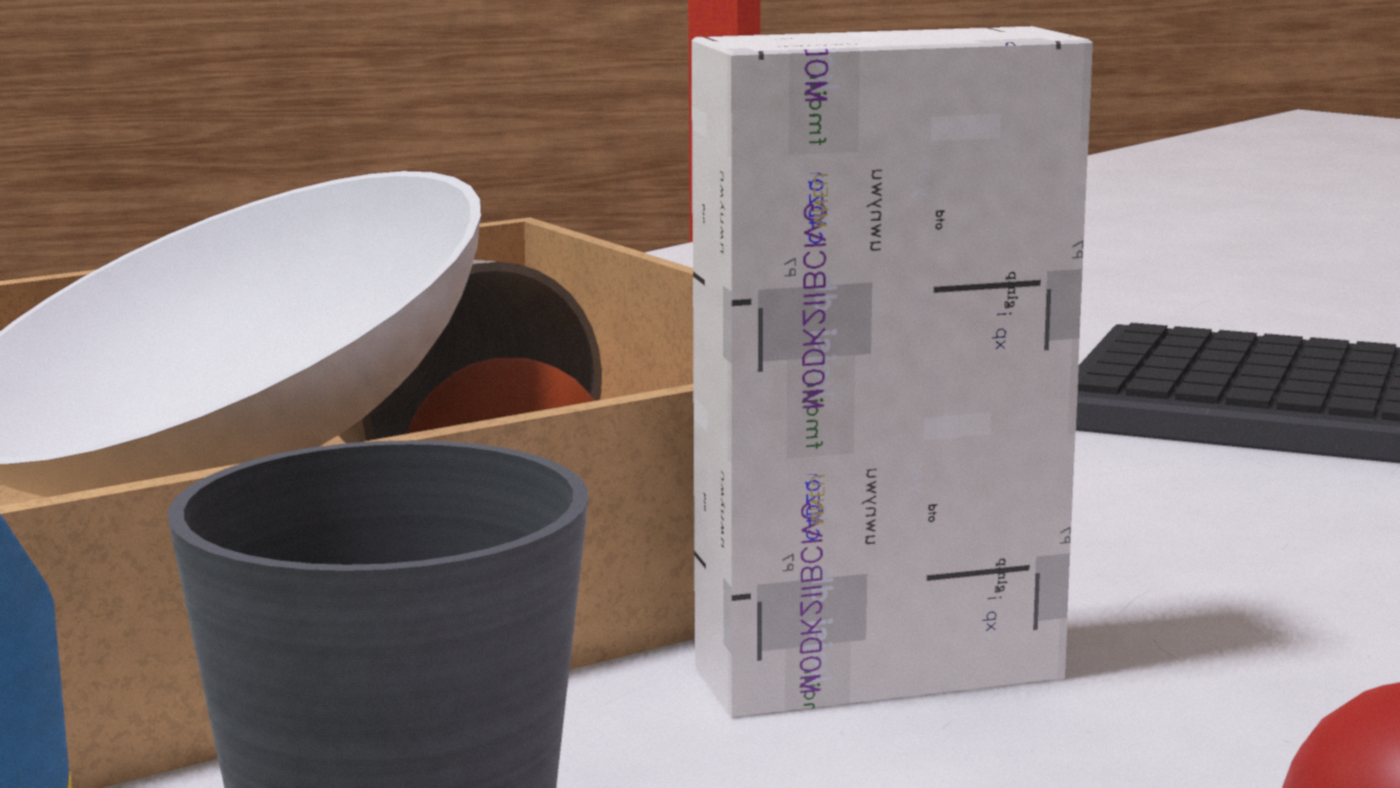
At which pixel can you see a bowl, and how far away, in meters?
[235, 334], 0.701 meters

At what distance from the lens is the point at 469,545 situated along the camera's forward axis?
18.18 inches

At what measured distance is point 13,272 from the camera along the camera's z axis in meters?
3.40

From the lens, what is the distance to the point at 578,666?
0.60 m

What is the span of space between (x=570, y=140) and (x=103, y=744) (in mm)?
3051

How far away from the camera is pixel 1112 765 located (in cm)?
53.8

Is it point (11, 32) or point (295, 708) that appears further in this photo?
point (11, 32)

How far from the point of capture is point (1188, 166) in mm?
1442

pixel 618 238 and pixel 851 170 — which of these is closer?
pixel 851 170

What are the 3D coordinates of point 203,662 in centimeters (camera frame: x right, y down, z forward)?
(-9.6, 5.2, 41.3)

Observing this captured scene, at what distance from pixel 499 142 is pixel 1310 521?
9.436 feet

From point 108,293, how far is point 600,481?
0.684 feet

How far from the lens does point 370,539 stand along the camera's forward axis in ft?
1.52

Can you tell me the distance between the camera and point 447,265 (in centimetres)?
59.8

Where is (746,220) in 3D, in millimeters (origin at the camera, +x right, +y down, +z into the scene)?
(12, -43, 532)

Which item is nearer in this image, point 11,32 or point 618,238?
point 11,32

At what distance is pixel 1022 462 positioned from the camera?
1.871ft

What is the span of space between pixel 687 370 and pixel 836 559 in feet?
0.70
